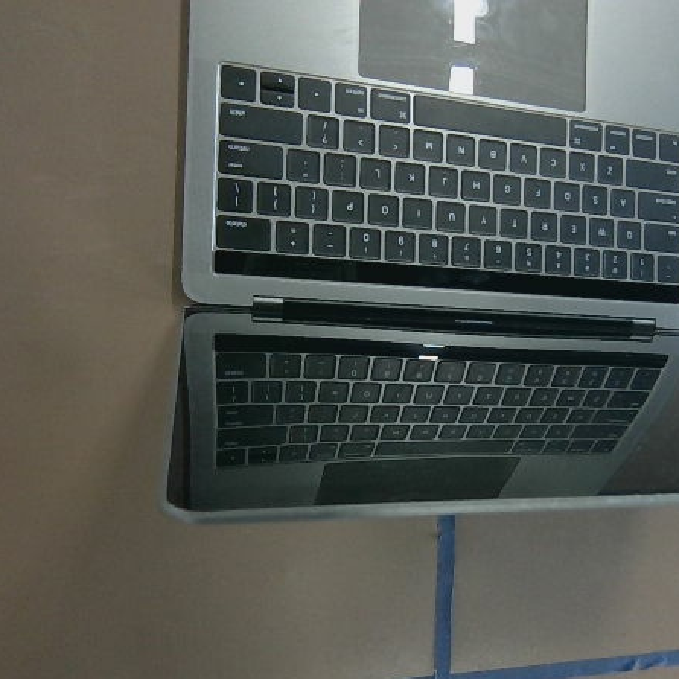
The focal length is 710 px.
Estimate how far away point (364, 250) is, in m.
0.372
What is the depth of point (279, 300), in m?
0.358
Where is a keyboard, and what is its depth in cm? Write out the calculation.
Pixel: (347, 181)
Opposite edges: (443, 286), (456, 99)
Size in the image = √((456 - 443)² + (286 - 99)²) = 187 px
True size ≈ 10.3 cm
Depth = focal length · true size / size in the image = 710 · 10.3 / 187 = 39.1 cm
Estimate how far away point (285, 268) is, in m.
0.359
